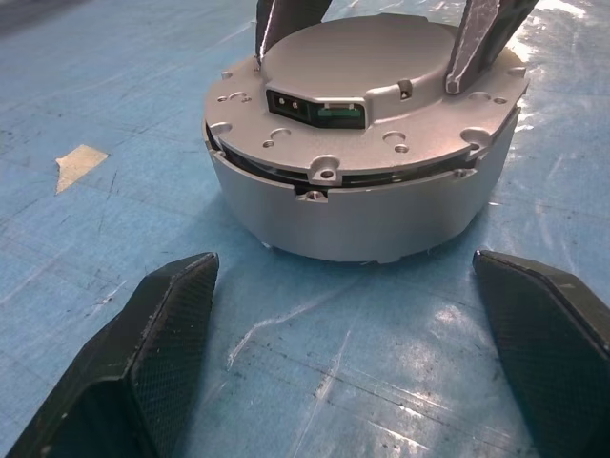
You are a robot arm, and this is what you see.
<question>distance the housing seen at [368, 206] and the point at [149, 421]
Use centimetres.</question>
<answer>approx. 5.8 centimetres</answer>
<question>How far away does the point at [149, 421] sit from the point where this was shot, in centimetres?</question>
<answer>approx. 6.1 centimetres</answer>
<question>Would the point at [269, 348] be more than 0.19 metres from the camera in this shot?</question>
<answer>no</answer>
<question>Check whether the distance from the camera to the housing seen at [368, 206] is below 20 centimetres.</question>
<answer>yes</answer>
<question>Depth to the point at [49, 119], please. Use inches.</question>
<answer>approx. 8.4 inches</answer>
